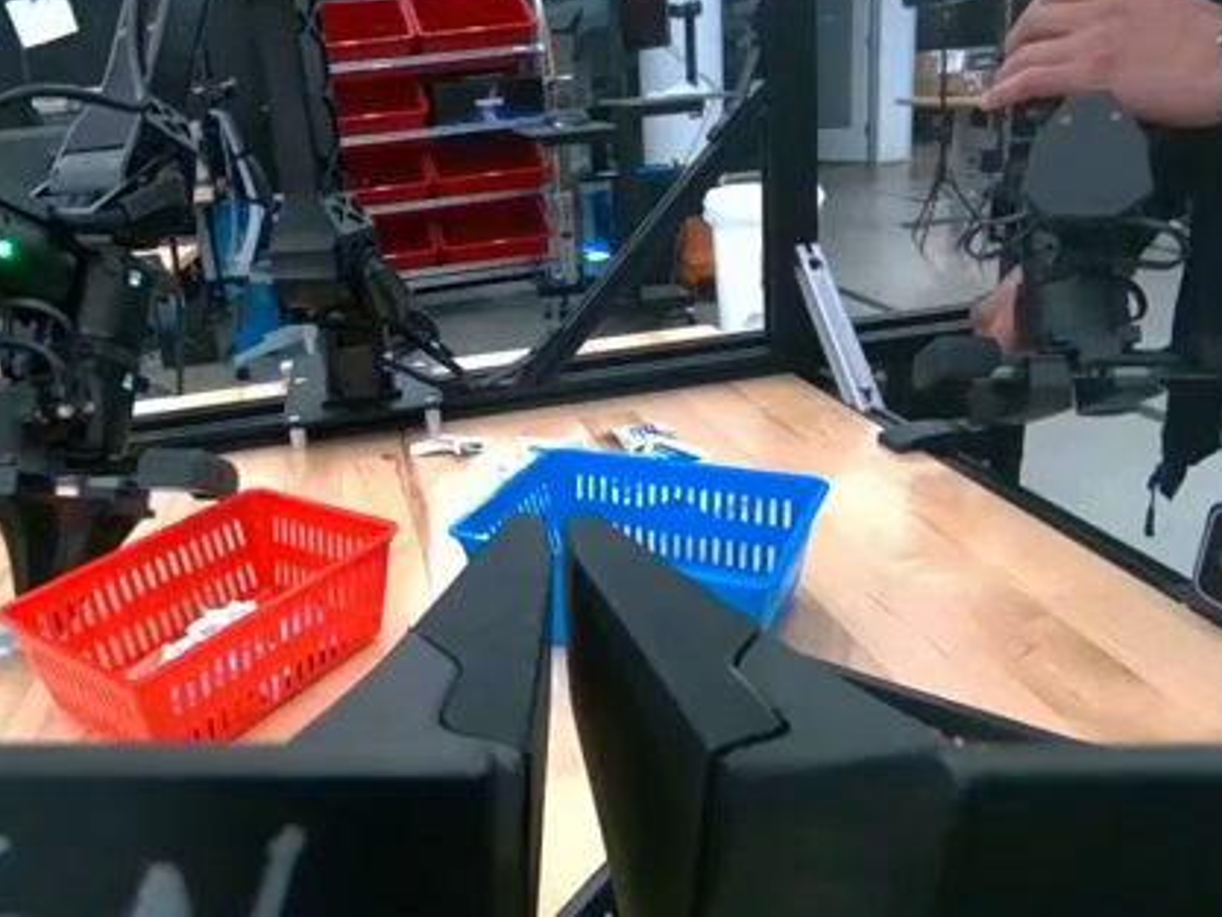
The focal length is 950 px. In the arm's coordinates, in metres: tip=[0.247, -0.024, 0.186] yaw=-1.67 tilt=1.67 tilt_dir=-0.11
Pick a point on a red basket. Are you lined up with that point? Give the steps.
Red basket: at (279, 552)
Where the gripper would land if lowered straight down: below the picture
Error right in the picture ~ -0.128 m
Error up in the picture ~ 0.369 m
Picture right, in the arm's axes = (cos(yaw), sin(yaw)) = (cos(-1.67), sin(-1.67)) = (-0.099, -0.995)
Picture up, in the arm's axes = (-sin(yaw), cos(yaw)) = (0.995, -0.099)
Move = error right * picture right + error up * picture up = -0.128 * (-0.099, -0.995) + 0.369 * (0.995, -0.099) = (0.380, 0.091) m
Target = tip + move = (0.247, -0.024) + (0.380, 0.091) = (0.627, 0.067) m
Length of the move = sqrt(0.380**2 + 0.091**2) = 0.391 m
Lined up (within 0.02 m)? 0.391 >= 0.02, so no
